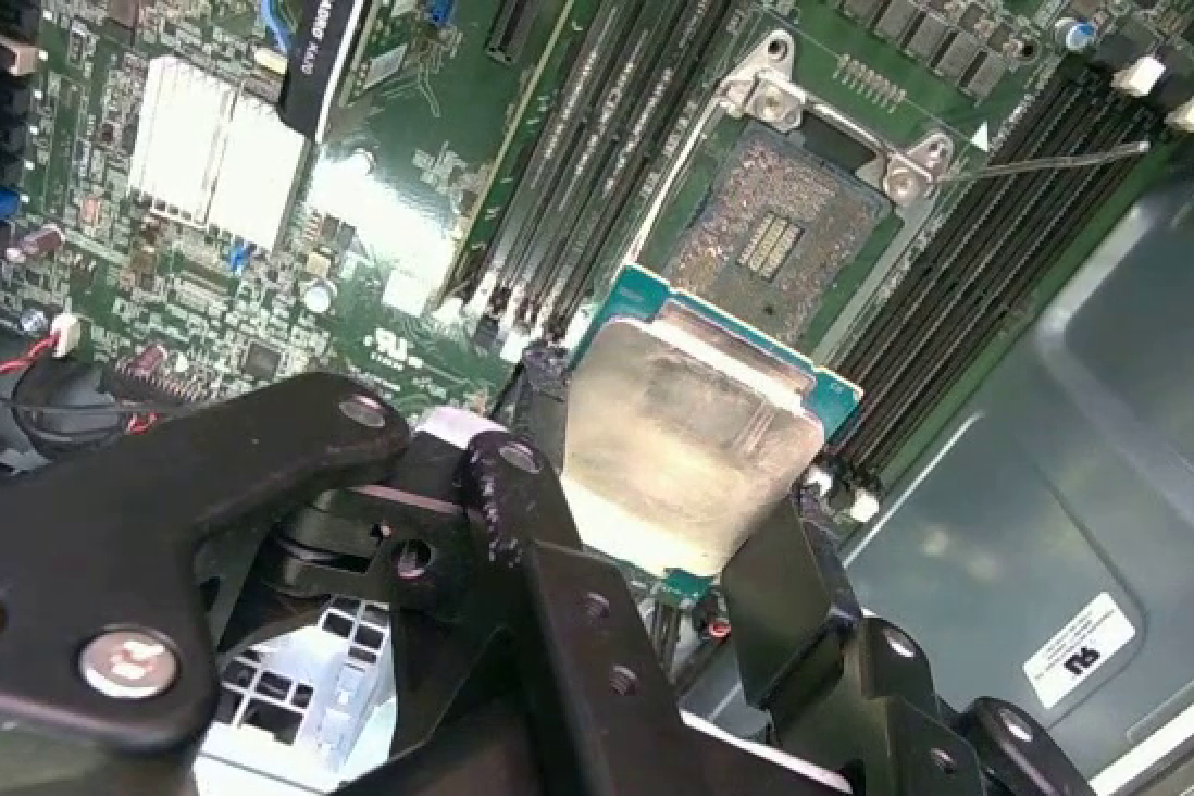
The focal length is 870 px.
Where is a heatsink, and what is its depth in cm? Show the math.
Pixel: (214, 162)
Opposite edges: (140, 128), (296, 177)
Apparent span = sqrt((296 - 140)^2 + (177 - 128)^2) = 164 px
Actual span: about 4.4 cm
Distance = focal length * actual span / apparent span = 870 * 4.4 / 164 = 23.3 cm
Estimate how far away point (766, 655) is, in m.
0.13
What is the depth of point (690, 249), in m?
0.27
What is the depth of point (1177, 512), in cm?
20.7
